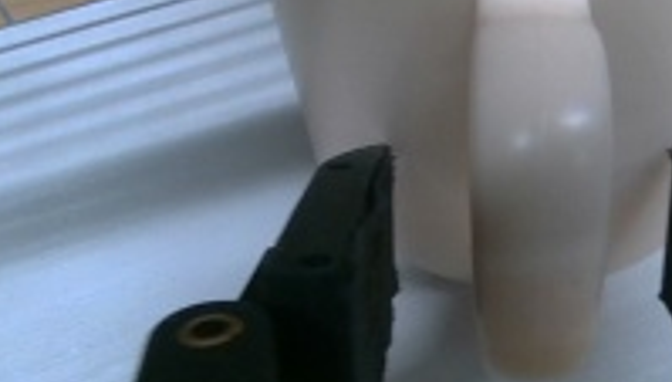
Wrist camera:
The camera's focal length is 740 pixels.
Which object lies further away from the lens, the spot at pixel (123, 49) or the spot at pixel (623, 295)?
the spot at pixel (123, 49)

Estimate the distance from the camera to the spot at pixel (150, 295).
15.0 cm

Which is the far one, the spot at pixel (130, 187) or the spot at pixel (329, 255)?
the spot at pixel (130, 187)

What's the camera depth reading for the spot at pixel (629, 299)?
12.4 cm

